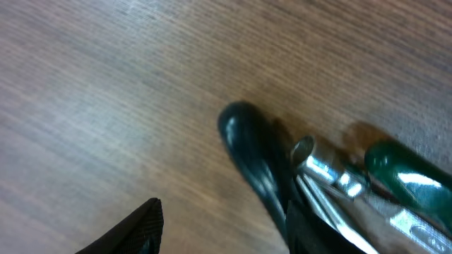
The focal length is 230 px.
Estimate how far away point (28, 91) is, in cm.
13.0
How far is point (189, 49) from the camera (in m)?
0.105
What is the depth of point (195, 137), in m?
0.118
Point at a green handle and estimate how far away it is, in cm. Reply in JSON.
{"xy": [417, 180], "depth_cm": 9.0}
